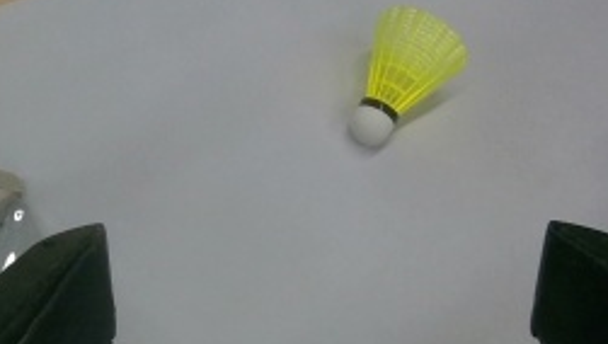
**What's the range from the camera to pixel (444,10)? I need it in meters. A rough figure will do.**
0.42 meters

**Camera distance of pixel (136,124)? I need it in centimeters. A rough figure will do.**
31 centimeters

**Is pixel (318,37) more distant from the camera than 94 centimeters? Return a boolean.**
false

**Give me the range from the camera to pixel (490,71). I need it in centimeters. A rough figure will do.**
41 centimeters

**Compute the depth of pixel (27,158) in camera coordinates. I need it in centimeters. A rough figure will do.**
29 centimeters

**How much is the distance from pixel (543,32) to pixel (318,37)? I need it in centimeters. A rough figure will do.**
19 centimeters

